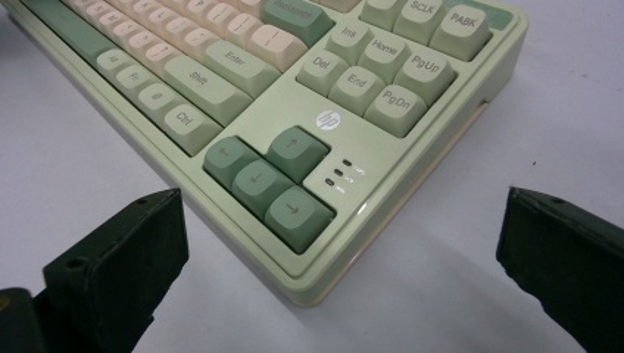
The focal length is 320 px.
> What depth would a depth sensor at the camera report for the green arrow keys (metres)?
Around 0.114 m
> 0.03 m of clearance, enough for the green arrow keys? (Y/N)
Y
